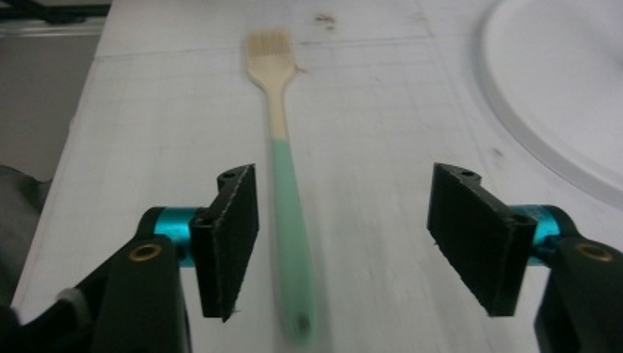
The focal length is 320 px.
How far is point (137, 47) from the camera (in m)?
0.229
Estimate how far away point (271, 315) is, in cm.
14.5
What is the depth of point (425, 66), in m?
0.223
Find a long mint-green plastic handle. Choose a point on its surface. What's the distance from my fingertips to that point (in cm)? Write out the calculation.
Where the fingertips would meet: at (336, 200), depth: about 11.2 cm
Long mint-green plastic handle: at (297, 286), depth: about 14.7 cm
Ahead = object depth - fingertip depth = 14.7 - 11.2 = 3.5 cm
Right of the fingertips: about -1.5 cm
Down from the fingertips: about 4.2 cm
Distance = sqrt(ahead^2 + right^2 + down^2) = sqrt(3.5^2 + (-1.5)^2 + 4.2^2) = 5.7 cm
